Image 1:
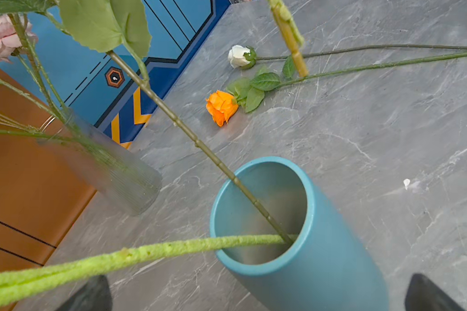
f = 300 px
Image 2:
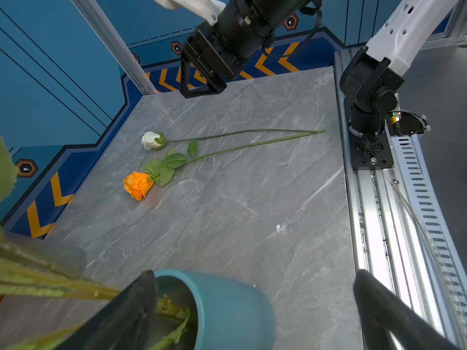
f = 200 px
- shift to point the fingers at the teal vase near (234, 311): 1.6 cm left and 8.7 cm down
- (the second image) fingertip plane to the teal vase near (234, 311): 3.7 cm
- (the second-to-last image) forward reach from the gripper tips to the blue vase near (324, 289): 6.3 cm
